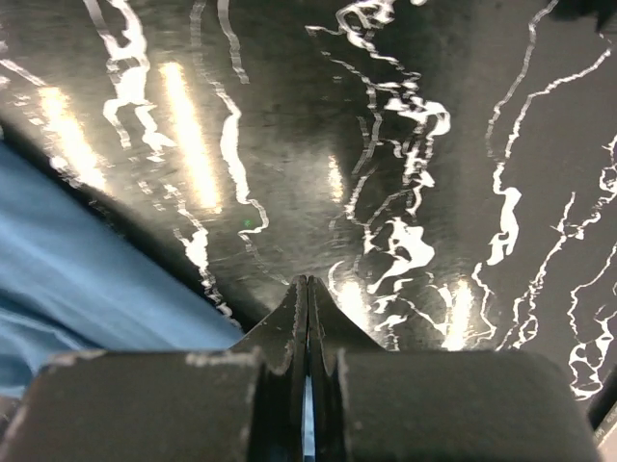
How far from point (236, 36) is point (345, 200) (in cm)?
9.3

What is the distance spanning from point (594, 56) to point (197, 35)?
0.546 feet

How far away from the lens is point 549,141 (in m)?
0.18

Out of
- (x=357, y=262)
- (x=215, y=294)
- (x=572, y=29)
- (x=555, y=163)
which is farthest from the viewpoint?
(x=215, y=294)

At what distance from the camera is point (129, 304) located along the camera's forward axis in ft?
0.72

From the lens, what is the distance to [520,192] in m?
0.20

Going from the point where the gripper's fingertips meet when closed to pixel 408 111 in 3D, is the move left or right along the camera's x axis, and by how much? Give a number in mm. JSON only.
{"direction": "right", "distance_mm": 46}

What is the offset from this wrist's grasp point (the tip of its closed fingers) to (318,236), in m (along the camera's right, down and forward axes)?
(0.005, -0.019, 0.068)

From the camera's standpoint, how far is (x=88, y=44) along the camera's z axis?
6.30 inches

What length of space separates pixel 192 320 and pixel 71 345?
77 millimetres

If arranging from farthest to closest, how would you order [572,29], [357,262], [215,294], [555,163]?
1. [215,294]
2. [357,262]
3. [555,163]
4. [572,29]

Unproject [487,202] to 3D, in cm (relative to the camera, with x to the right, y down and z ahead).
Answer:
(9.3, -1.7, 20.0)

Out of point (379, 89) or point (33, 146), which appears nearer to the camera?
point (379, 89)

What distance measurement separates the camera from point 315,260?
227 millimetres

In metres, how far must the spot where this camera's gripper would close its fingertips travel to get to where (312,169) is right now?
0.07

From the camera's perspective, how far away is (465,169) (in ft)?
0.62

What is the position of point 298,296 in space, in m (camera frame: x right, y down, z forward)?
(-0.004, 0.019, 0.116)

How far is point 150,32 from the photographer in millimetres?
156

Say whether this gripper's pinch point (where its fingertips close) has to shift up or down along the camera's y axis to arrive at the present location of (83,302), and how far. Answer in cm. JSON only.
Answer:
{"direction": "down", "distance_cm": 2.1}

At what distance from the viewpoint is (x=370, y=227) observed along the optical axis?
8.34 inches

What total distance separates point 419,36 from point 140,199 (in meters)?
0.16

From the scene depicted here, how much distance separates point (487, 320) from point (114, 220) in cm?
24.4

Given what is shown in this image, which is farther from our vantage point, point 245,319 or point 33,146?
point 245,319

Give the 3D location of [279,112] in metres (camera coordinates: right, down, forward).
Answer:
(-0.015, -0.057, 0.175)

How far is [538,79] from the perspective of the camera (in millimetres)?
162

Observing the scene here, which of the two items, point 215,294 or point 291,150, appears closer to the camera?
point 291,150

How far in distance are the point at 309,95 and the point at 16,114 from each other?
141 mm
